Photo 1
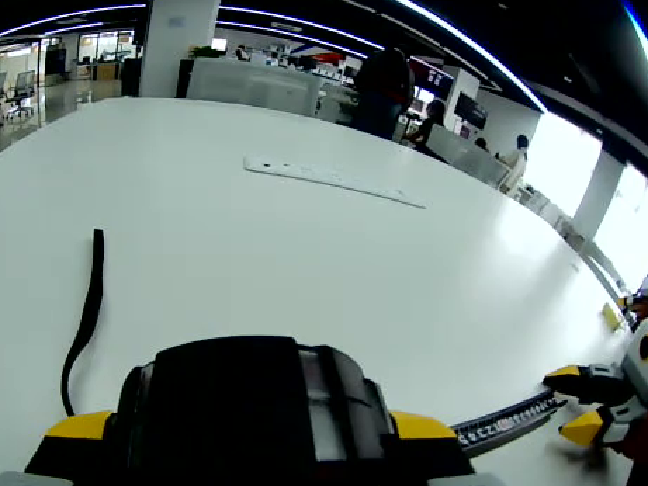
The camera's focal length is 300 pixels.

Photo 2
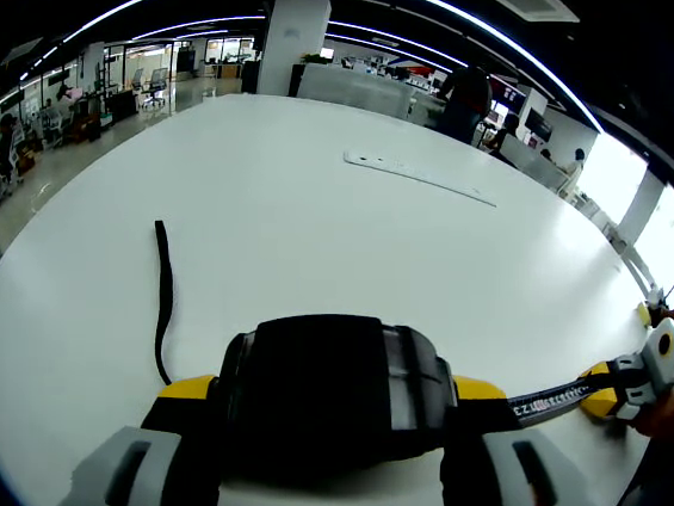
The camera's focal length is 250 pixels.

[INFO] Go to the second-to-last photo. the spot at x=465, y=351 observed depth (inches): 8.6
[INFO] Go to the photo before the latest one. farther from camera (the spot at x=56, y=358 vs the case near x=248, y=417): spot at x=56, y=358
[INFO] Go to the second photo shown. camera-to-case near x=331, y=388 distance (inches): 2.2
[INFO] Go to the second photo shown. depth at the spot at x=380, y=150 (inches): 18.2
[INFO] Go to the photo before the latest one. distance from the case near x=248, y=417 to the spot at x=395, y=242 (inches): 11.7
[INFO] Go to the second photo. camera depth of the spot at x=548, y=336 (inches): 7.4
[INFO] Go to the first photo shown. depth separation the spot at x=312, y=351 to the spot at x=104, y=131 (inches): 12.8
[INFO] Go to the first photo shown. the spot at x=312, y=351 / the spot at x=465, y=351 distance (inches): 7.9
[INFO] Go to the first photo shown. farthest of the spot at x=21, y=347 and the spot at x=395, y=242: spot at x=395, y=242
